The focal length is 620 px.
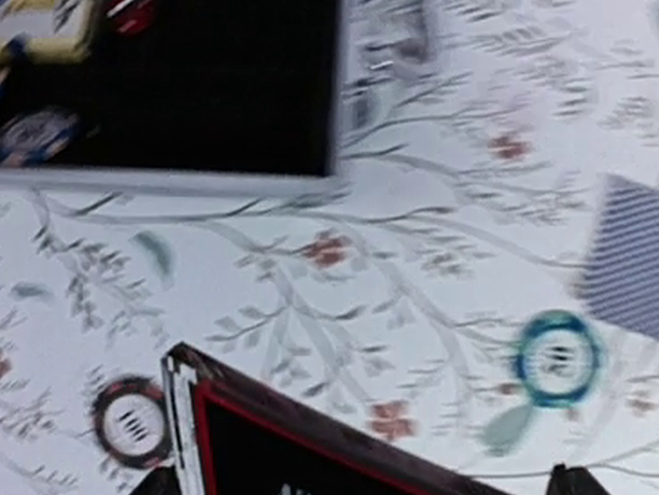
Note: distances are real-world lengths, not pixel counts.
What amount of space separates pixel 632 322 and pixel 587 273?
0.097 feet

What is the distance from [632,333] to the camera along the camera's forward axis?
242mm

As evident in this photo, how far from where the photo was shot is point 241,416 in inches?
3.68

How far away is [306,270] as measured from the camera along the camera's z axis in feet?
0.836

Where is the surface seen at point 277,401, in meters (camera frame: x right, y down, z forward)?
(-0.008, 0.025, 0.096)

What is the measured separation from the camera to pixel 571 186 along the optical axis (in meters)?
0.252

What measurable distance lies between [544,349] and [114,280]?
7.31 inches

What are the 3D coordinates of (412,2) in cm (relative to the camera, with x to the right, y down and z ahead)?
(3.7, -11.1, 26.3)

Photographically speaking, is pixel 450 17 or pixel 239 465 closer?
pixel 239 465

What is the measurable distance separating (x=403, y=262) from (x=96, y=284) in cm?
13.4

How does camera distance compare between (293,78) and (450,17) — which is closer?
(293,78)

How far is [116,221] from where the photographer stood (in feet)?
0.860

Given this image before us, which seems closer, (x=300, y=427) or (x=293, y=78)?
(x=300, y=427)

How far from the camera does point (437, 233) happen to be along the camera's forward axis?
9.98 inches

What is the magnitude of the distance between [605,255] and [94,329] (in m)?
0.224

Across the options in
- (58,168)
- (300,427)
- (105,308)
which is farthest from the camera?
(105,308)

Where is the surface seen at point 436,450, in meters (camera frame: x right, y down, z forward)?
(0.043, 0.084, 0.243)

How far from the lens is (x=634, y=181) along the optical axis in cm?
25.1

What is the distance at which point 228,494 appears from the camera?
3.75 inches

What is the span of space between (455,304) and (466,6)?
137 mm

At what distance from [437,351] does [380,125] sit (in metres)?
0.099

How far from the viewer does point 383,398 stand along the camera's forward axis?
24.7cm

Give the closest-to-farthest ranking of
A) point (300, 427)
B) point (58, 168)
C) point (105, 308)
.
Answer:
point (300, 427) < point (58, 168) < point (105, 308)
